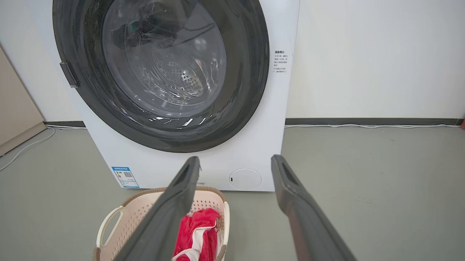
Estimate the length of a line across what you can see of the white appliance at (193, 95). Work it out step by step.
True size ≈ 58.7 cm
Edge pixels: (70, 95), (287, 95)
Apparent size = 287 - 70 = 217 px
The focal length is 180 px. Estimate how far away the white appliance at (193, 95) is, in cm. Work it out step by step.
Depth = focal length · true size / apparent size = 180 · 58.7 / 217 = 48.7 cm
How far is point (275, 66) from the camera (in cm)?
40.7
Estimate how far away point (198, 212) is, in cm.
52.6
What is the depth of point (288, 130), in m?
0.97
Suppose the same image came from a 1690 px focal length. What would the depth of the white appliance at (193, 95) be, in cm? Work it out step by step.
Depth = focal length · true size / apparent size = 1690 · 58.7 / 217 = 457.2 cm
